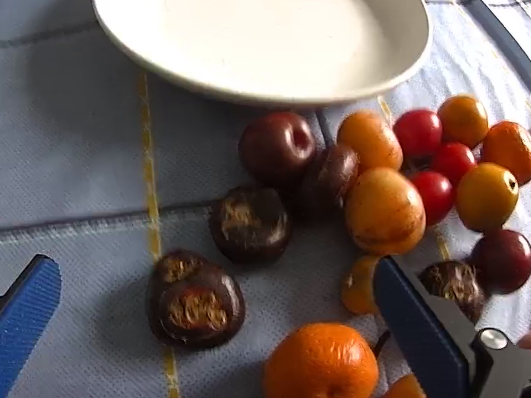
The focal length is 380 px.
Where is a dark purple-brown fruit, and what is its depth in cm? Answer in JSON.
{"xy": [195, 305], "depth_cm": 15.3}
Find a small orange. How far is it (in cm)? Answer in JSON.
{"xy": [322, 374], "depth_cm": 12.0}
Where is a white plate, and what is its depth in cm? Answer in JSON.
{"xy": [264, 8], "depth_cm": 28.0}
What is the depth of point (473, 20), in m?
0.313
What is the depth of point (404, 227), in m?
0.157
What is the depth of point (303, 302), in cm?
17.4
